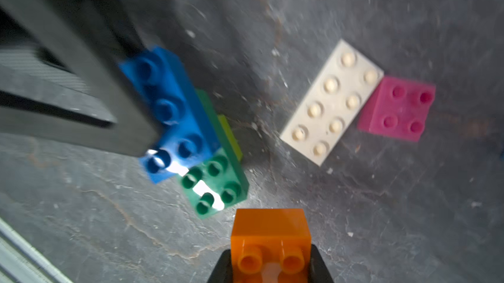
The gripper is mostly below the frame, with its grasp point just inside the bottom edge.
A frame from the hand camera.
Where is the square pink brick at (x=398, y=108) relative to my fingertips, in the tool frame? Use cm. Shift 8.1cm to the right, 5.6cm up and 5.8cm forward.
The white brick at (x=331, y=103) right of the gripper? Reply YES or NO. YES
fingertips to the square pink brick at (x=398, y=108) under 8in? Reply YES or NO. YES
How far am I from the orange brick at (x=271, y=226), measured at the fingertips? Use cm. I estimate 2.7cm.
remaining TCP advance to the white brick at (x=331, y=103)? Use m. That'd be 0.059m.
